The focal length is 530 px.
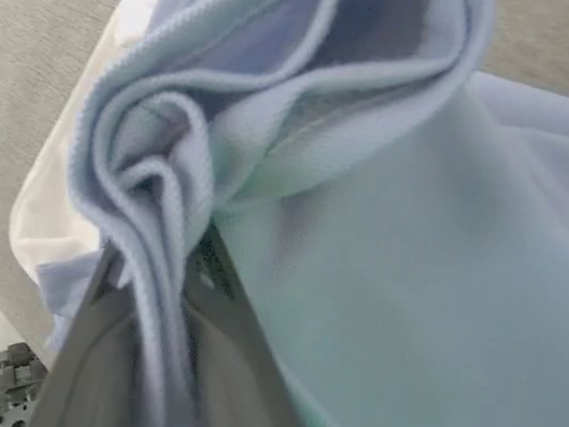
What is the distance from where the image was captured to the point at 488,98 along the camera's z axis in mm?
184

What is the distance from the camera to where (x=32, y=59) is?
26.1 cm

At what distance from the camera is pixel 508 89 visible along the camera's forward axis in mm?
183

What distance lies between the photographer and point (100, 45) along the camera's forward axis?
23.9 cm

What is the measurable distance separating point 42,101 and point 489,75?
0.663 ft

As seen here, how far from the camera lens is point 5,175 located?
259mm

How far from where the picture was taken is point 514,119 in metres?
0.180

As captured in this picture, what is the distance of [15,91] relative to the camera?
0.263 m

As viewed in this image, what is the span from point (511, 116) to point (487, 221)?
0.136 feet

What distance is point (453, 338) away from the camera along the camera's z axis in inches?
6.15

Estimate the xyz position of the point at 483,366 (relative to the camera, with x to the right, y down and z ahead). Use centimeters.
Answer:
(5.0, 3.9, 15.5)

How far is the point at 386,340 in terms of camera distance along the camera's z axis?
152 millimetres

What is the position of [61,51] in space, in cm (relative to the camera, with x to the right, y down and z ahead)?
(-11.5, -8.4, 25.4)

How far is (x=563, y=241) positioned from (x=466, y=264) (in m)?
0.026

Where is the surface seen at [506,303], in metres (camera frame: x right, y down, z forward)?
(0.058, 0.023, 0.161)
